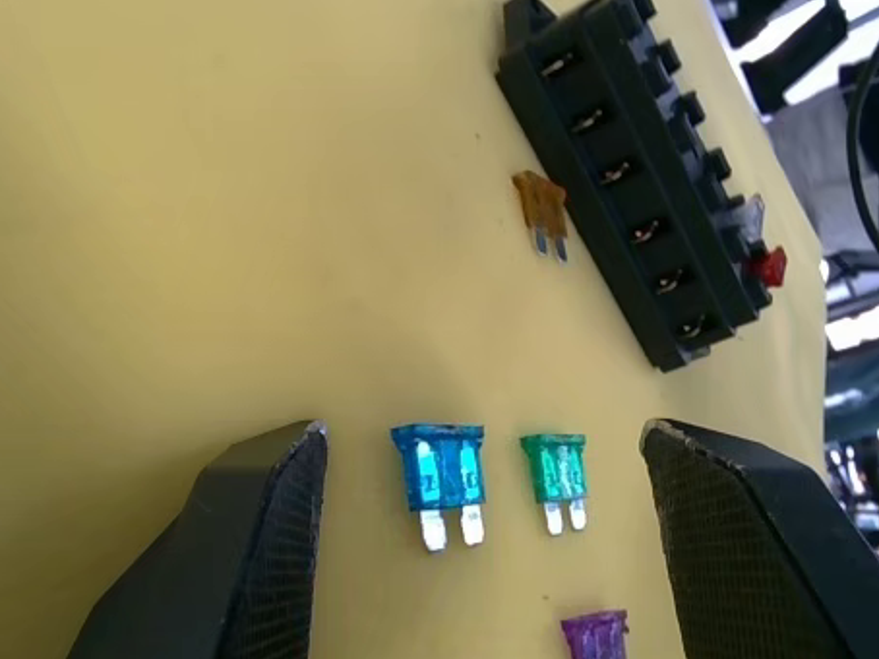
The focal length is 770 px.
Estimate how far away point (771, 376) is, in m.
0.296
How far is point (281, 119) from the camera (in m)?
0.111
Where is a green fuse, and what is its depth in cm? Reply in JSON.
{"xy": [554, 473], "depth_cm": 13.8}
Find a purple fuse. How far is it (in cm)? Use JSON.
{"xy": [595, 652], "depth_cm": 13.0}
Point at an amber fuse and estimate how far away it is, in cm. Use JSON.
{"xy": [539, 210], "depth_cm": 17.4}
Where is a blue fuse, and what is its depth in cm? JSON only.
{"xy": [438, 473], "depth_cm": 11.3}
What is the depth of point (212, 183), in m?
0.097
